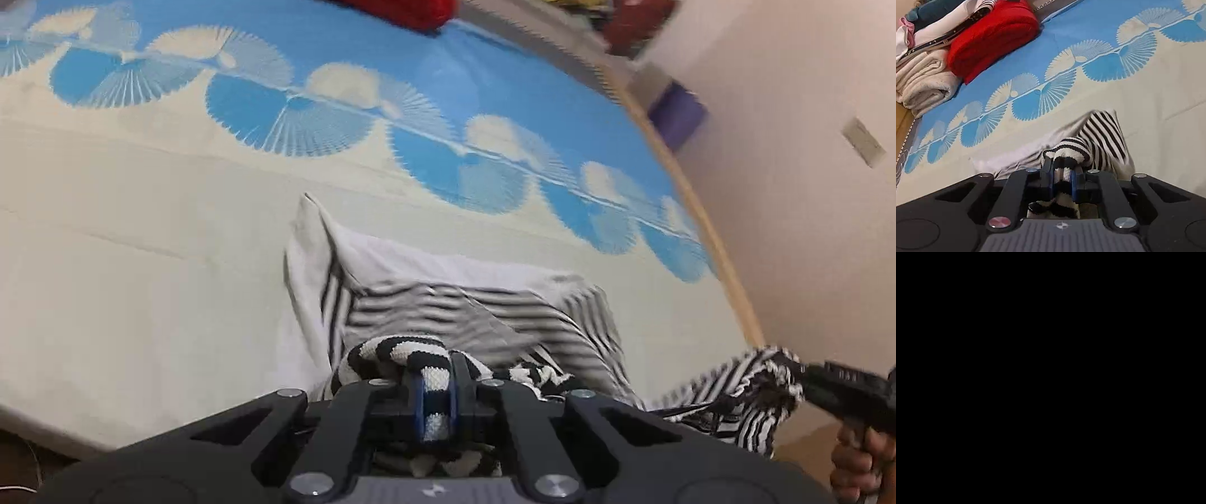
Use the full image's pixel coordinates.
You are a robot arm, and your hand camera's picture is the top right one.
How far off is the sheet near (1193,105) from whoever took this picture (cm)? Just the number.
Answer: 38.9
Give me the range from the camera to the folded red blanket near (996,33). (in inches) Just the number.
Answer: 39.9
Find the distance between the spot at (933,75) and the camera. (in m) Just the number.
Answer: 1.190
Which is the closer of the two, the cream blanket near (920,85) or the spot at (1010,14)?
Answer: spot at (1010,14)
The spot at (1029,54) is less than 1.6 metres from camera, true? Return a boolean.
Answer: true
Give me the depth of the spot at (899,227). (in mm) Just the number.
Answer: 48
